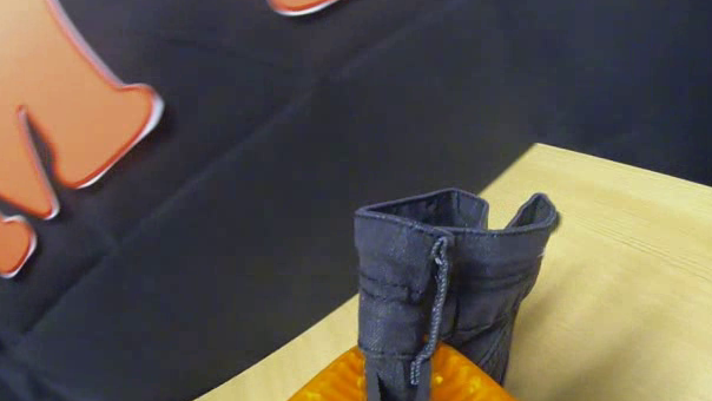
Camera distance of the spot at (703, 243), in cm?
around 16.0 cm
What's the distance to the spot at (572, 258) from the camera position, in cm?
around 23.1 cm
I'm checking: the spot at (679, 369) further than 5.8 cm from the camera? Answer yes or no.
yes
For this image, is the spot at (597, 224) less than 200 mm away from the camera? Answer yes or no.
no
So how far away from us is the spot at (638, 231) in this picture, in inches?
around 8.1 in
